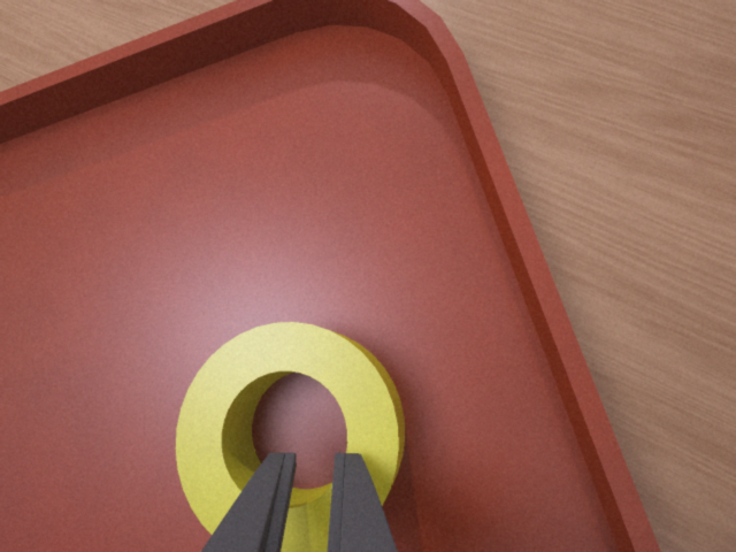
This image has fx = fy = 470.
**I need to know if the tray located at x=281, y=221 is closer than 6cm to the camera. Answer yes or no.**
no

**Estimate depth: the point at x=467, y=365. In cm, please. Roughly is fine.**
13cm

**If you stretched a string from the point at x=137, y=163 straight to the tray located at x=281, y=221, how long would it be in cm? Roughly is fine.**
6cm

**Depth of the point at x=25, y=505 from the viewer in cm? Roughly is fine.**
14cm

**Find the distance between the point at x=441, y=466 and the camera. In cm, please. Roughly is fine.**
12cm

